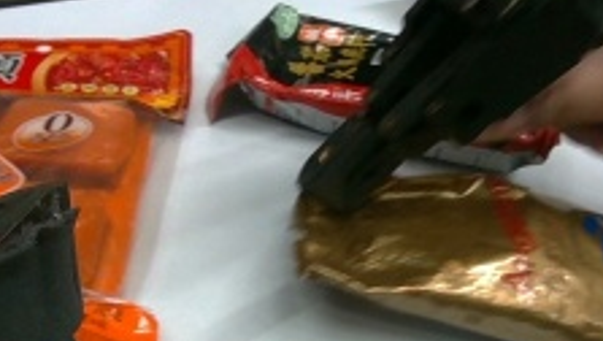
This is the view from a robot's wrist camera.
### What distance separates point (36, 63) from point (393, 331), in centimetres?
about 27 centimetres

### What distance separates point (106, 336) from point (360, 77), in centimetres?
about 24 centimetres

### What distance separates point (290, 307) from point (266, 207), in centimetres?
about 7 centimetres

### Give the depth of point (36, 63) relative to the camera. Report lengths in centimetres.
about 36 centimetres

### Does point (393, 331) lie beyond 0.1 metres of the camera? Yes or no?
yes

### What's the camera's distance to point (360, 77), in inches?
about 15 inches

